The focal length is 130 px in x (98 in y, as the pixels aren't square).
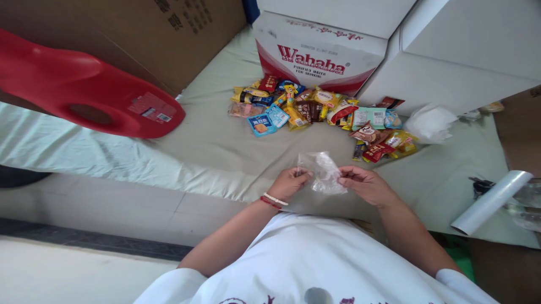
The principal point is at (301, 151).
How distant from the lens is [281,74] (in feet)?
1.461

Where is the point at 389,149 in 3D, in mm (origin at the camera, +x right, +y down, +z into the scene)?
(265, -9, 402)

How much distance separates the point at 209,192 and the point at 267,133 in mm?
270

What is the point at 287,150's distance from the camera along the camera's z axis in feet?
1.351

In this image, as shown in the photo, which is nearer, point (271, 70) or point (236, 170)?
point (236, 170)

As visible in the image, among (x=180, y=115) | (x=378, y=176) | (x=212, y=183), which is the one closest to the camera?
(x=378, y=176)

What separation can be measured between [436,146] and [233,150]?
642 millimetres

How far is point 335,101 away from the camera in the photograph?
392 millimetres

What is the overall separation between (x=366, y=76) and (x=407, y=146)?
0.306 m

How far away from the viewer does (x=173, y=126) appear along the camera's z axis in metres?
0.396

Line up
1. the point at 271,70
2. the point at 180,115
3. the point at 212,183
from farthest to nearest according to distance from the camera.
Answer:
the point at 271,70 → the point at 180,115 → the point at 212,183

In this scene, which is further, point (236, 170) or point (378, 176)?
point (236, 170)

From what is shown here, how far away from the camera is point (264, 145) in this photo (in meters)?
0.410

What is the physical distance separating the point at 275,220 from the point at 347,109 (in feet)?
1.563

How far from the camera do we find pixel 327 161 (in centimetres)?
30.1

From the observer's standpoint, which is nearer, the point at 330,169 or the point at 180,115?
the point at 330,169

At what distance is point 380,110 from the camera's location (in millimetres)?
435

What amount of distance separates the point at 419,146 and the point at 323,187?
0.391m

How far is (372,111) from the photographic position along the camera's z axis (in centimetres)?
43.1

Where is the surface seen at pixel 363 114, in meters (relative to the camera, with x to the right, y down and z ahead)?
(0.197, -0.159, 0.426)

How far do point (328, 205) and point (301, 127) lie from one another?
0.314 m

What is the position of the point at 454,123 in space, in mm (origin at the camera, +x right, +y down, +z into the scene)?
(477, -118, 415)

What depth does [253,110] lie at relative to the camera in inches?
17.24
